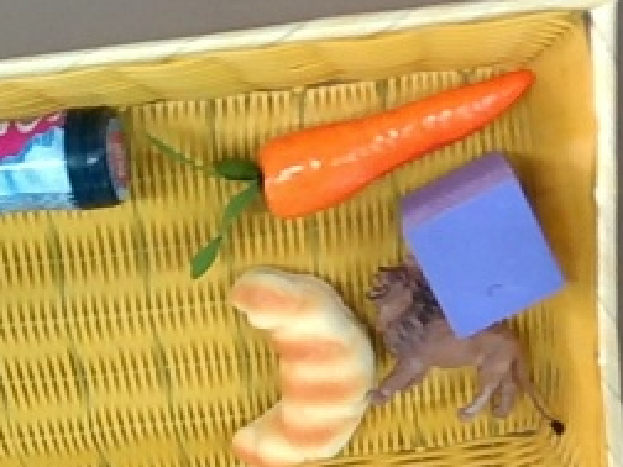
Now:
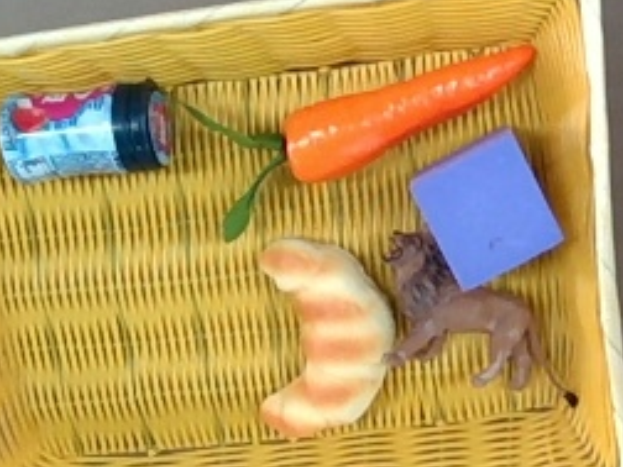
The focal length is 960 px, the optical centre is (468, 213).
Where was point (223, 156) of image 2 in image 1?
[186, 182]
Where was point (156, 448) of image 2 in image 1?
out of view
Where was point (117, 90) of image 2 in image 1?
[68, 120]
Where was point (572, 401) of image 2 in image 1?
[558, 428]
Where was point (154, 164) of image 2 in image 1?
[112, 200]
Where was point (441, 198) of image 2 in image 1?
[436, 243]
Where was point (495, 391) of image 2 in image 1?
[478, 418]
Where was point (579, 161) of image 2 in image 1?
[582, 200]
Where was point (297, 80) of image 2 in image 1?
[268, 99]
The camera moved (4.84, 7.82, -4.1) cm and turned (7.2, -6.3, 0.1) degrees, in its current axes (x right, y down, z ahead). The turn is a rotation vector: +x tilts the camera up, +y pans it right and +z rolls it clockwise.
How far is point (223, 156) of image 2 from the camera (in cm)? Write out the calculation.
Match in image 1: (186, 182)
Lens distortion: small
With the camera's turn undone = (186, 182) rotated by (-7.2, 6.3, -0.1) degrees = (297, 303)
Disparity in y = 303 - 156 = 147 px
Pixels from centre = 303 - 213 = 90 px
Depth = (focal length * move down - pixels from centre * move ahead) / disparity = (960 * 7.82 - 90 * (-4.1)) / 147 = (7507.2 - (-369)) / 147 = 7876.2 / 147 = 53.6 cm
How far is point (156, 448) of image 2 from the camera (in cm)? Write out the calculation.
Match in image 1: out of view, so can't triangulate
Depth: about 58.0 cm
